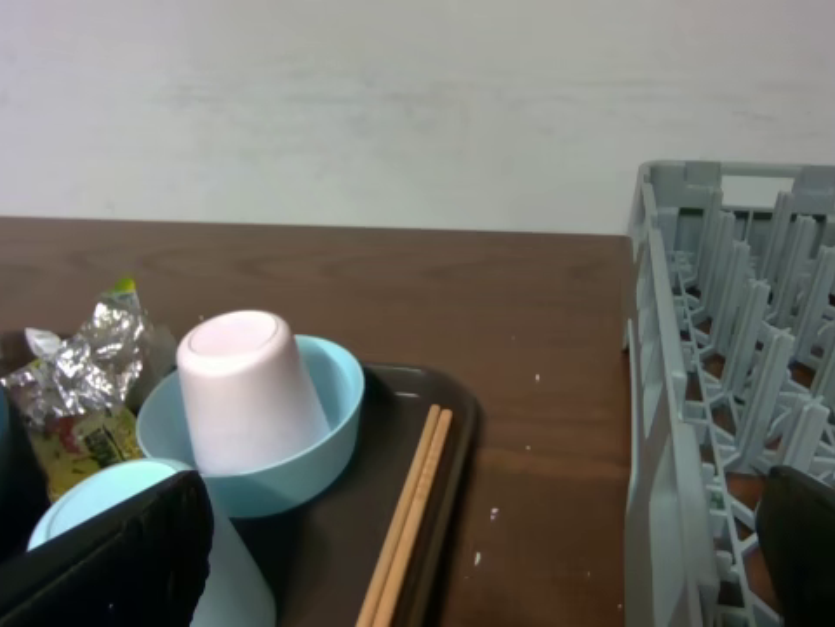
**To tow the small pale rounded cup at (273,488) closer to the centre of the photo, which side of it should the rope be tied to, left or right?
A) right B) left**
A

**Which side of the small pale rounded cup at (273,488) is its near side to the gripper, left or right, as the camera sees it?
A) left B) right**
B

